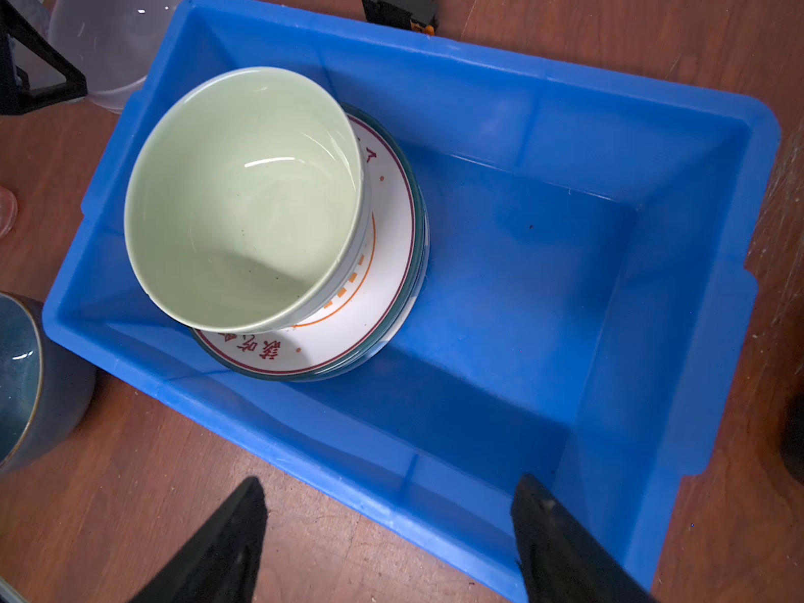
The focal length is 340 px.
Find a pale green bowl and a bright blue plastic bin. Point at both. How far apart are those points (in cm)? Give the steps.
Pale green bowl: at (241, 195), depth ≈ 26.4 cm
Bright blue plastic bin: at (528, 266), depth ≈ 25.9 cm
Gap in the image plane ≈ 22.4 cm
Depth gap = 26.4 - 25.9 = 0.5 cm
Straight-line distance = √(gap in the image plane² + depth gap²) = √(22.4² + 0.5²) = 22.4 cm
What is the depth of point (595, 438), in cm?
20.3
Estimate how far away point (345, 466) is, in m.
0.184
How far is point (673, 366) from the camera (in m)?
0.157
